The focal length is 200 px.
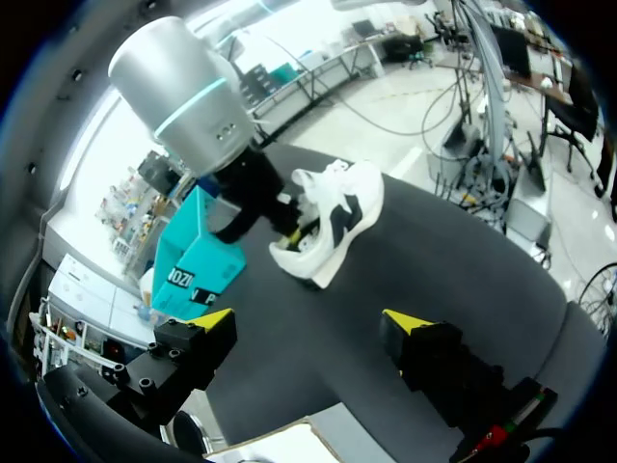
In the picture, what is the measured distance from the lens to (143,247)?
2.137 m

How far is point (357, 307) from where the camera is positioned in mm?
315

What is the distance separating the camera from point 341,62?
109.28 inches

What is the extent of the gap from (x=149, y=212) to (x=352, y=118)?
317.6 cm

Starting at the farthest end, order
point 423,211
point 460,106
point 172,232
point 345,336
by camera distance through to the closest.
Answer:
point 460,106, point 172,232, point 423,211, point 345,336

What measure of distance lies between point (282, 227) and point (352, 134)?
212.2 centimetres

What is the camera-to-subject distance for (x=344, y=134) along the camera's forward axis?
211.4 cm

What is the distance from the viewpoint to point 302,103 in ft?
9.876

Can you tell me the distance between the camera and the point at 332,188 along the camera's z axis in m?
0.346

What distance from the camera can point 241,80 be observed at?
6.446ft

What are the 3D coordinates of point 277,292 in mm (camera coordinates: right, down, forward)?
(-68, 120, 422)

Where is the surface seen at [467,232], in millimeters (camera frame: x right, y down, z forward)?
(266, -6, 268)

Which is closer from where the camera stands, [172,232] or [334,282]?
[334,282]

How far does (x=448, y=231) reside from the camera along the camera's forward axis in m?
0.290

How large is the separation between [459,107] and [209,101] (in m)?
2.453

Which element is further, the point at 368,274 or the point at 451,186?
the point at 451,186

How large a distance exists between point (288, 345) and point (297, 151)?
0.651m

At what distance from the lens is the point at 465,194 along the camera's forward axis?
2.887 feet

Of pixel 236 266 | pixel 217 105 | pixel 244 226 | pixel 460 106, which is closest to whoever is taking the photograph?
pixel 217 105

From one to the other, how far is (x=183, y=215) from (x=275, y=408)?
0.755 metres

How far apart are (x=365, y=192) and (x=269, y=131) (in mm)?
3223

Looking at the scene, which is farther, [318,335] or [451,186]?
[451,186]

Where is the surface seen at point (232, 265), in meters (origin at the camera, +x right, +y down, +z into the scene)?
(-0.197, 0.076, 0.499)
